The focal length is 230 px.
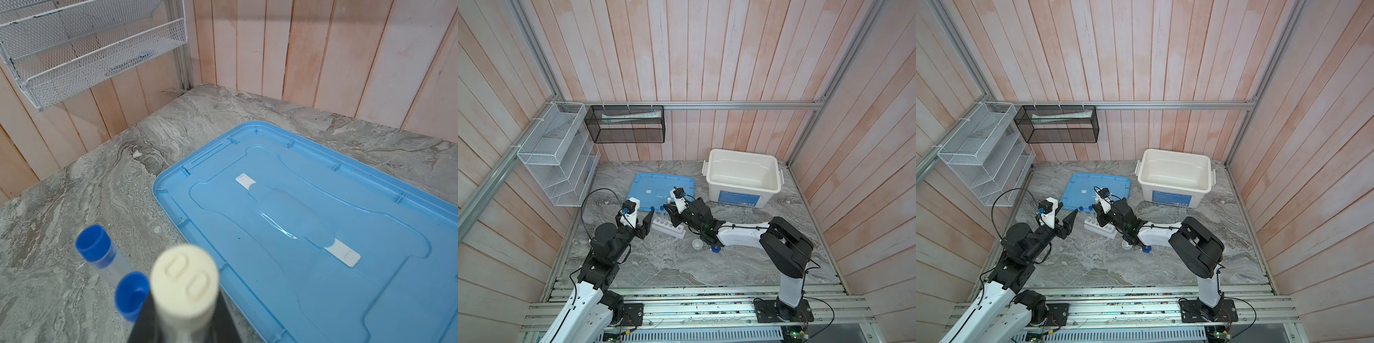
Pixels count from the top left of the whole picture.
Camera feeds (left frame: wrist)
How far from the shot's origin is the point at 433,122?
1.332ft

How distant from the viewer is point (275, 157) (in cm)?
39.1

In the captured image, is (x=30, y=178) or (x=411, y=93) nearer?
(x=411, y=93)

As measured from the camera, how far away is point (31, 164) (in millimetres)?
424

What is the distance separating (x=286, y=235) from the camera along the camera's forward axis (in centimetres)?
29.2

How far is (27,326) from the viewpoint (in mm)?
223

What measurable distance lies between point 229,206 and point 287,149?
14.5cm

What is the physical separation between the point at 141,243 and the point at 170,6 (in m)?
0.52

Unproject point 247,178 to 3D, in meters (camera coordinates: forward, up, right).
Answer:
(0.359, -0.009, 0.023)

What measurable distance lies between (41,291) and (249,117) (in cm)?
43.4

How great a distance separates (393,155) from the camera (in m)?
0.39

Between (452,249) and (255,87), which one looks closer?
(452,249)

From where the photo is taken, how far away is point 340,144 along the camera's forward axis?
0.41 metres

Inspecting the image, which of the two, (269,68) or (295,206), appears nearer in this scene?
(295,206)

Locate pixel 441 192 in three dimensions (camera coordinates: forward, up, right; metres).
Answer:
(0.340, -0.022, 0.250)

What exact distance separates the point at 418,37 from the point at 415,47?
1.1 centimetres

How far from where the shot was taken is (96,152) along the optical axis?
439 millimetres
